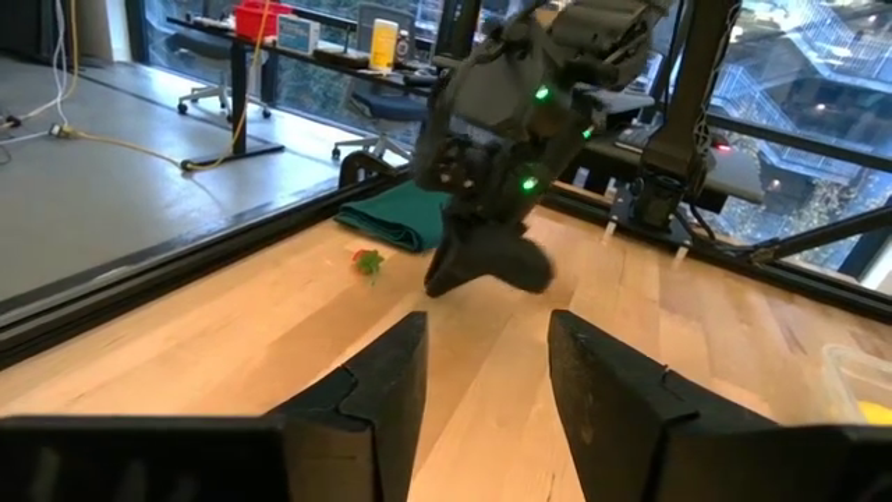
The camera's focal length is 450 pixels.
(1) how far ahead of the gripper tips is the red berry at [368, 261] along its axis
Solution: Looks like 0.314 m.
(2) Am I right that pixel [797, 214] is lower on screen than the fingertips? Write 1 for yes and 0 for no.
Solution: 0.
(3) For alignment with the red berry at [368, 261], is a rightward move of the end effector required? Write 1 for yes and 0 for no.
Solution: 0
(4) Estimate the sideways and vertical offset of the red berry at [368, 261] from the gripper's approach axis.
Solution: Move 0.091 m left and 0.100 m down.
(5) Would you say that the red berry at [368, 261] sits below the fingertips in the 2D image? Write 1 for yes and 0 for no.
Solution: 0.
